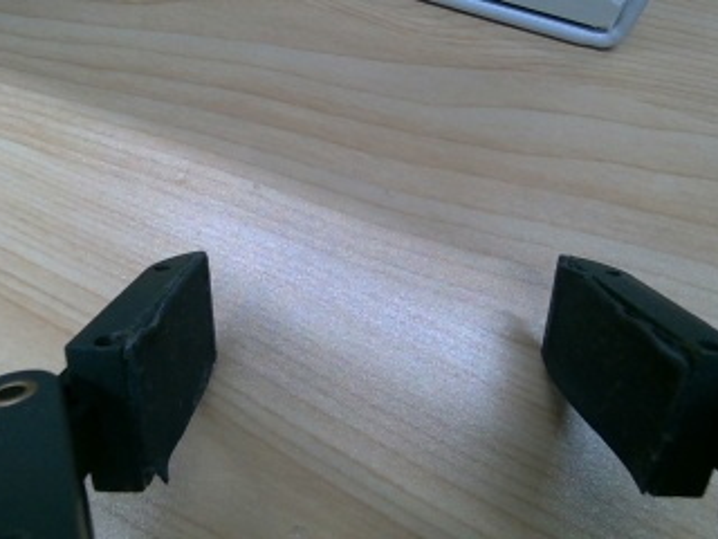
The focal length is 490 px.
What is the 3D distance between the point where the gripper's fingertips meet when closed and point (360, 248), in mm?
13

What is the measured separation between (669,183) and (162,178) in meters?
0.132

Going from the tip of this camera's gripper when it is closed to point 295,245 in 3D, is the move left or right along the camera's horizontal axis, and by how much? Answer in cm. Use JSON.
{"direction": "left", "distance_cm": 2.0}

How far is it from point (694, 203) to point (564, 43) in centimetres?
6.4

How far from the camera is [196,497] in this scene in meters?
0.090

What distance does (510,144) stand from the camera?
134 mm

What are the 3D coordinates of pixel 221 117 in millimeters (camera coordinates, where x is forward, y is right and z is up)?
(135, -39, 42)

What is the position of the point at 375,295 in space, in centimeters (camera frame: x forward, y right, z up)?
(11.1, 0.4, -0.6)

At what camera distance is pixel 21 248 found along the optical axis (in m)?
0.113

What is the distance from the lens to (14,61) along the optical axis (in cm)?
14.3

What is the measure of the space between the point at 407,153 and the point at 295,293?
0.050 m

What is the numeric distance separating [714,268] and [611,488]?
0.061m

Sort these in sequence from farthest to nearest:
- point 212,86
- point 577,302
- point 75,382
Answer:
1. point 212,86
2. point 577,302
3. point 75,382

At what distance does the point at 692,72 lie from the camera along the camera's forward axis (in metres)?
0.151

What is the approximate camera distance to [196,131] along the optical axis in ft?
0.434

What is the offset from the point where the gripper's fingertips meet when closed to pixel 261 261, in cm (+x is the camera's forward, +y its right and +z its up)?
(0.1, -2.7, 0.8)

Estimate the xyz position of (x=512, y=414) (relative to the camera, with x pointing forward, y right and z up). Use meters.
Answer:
(0.100, 0.031, -0.029)

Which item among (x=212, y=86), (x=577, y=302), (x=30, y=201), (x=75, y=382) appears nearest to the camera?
(x=75, y=382)

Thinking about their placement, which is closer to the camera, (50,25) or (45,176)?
(45,176)

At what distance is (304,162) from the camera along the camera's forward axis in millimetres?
129

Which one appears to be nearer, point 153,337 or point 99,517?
point 153,337

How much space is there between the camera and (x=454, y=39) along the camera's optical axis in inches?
6.07

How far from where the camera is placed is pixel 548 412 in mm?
100

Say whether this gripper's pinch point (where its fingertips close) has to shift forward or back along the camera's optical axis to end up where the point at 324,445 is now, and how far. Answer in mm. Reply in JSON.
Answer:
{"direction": "back", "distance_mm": 17}

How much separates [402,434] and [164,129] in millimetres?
101

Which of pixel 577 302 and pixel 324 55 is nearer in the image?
pixel 577 302
